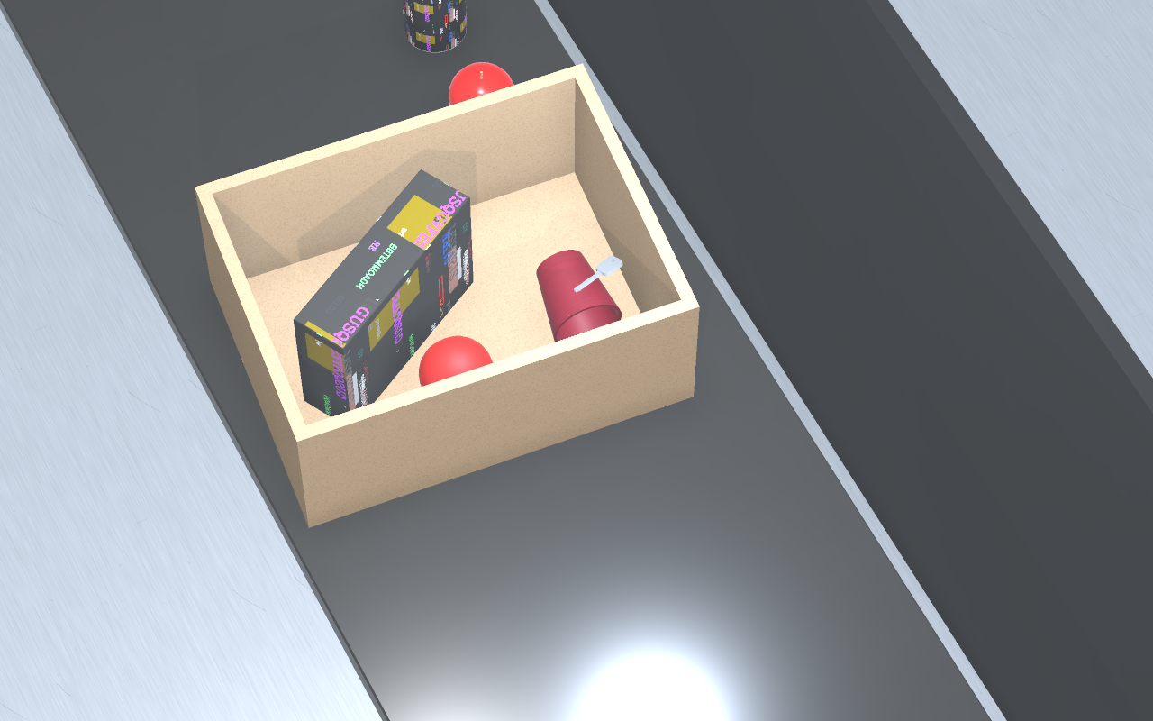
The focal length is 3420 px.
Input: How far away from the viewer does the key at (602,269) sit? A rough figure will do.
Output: 3.3 m
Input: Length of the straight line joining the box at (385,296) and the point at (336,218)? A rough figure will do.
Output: 0.2 m
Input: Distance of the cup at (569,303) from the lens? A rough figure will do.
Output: 3.3 m
